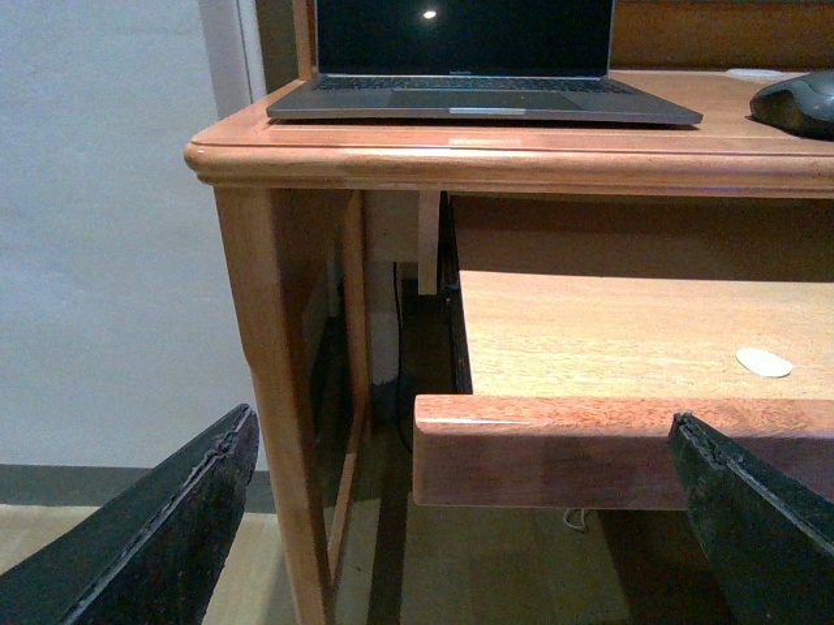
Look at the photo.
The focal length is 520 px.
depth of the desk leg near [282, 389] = 16.2 in.
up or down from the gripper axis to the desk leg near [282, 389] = Down.
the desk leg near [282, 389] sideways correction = Left by 4.5 in.
